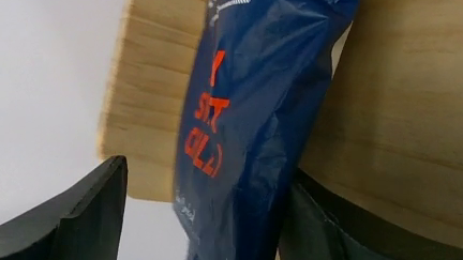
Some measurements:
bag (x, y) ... <272, 44>
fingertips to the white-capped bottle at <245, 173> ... White-capped bottle not visible
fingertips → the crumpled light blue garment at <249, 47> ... Can't see any crumpled light blue garment
